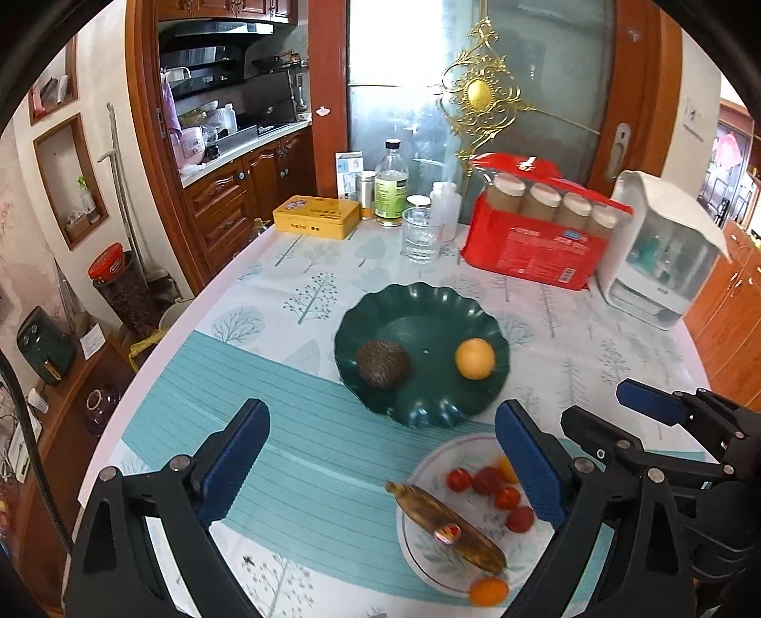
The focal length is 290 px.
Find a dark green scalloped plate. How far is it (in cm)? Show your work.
Pixel: (429, 320)
Opposite edges: (342, 321), (502, 387)
Apparent size = √((502 - 342)² + (387 - 321)²) = 173 px
True size ≈ 23.7 cm
Distance = focal length × true size / apparent size = 290 × 23.7 / 173 = 39.7 cm
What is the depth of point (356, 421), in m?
0.337
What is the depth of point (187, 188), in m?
0.999
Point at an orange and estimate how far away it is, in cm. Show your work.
Pixel: (474, 357)
Opposite edges: (475, 338), (475, 380)
Apparent size = 380 - 338 = 42 px
True size ≈ 5.2 cm
Distance = focal length × true size / apparent size = 290 × 5.2 / 42 = 35.9 cm
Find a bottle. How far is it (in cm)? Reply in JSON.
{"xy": [392, 172], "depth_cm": 56.4}
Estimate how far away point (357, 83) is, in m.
0.512
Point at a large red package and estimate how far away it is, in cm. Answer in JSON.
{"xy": [505, 243], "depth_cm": 47.6}
